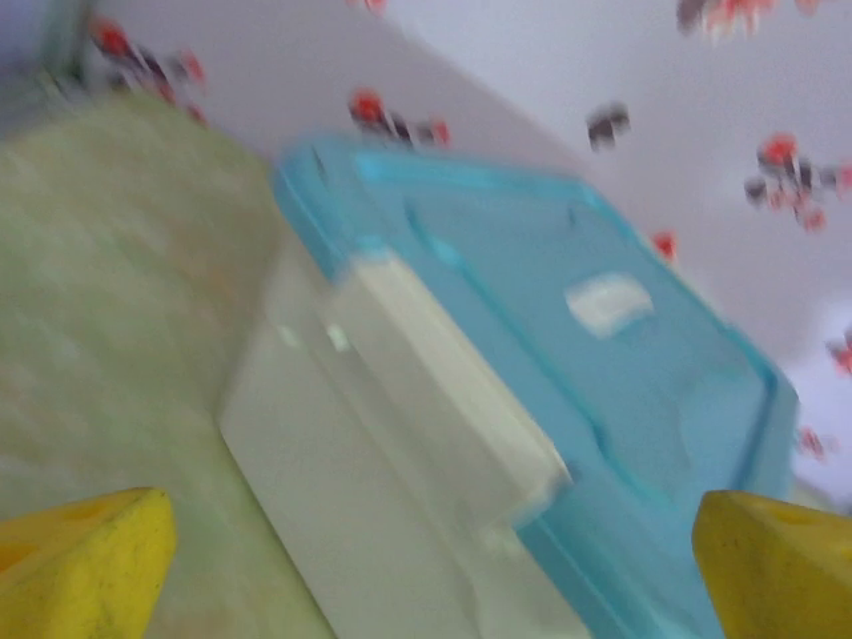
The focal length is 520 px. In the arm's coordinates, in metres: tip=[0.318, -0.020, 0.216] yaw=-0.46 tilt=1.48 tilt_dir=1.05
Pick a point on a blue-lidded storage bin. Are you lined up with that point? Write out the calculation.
Blue-lidded storage bin: pixel (573, 360)
Going straight down, the gripper lands at: (371, 541)
Error right in the image ≈ 0.079 m
Error up in the image ≈ 0.104 m
Image right, in the arm's axes = (cos(yaw), sin(yaw)) = (cos(-0.46), sin(-0.46)) = (0.896, -0.444)
Image up, in the arm's axes = (-sin(yaw), cos(yaw)) = (0.444, 0.896)
Move = error right * image right + error up * image up = 0.079 * (0.896, -0.444) + 0.104 * (0.444, 0.896) = (0.117, 0.058) m
Target = tip + move = (0.318, -0.020) + (0.117, 0.058) = (0.435, 0.038) m
Distance to move = sqrt(0.117^2 + 0.058^2) = 0.131 m
Lined up (within 0.02 m)? 0.131 >= 0.02, so no
